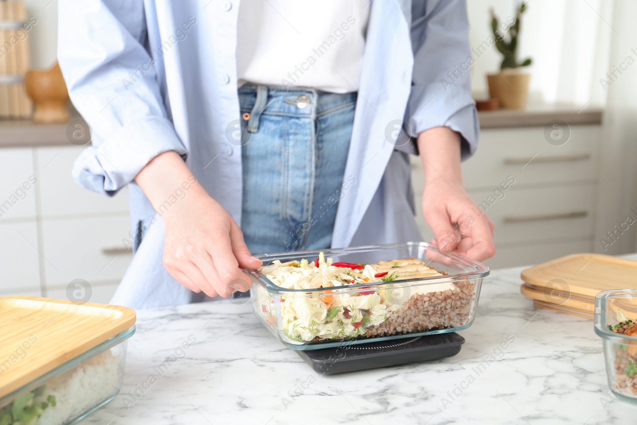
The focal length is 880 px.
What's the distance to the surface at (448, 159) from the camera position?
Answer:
109.5 centimetres
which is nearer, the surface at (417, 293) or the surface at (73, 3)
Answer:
the surface at (417, 293)
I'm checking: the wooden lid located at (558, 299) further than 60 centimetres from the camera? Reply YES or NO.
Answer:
YES
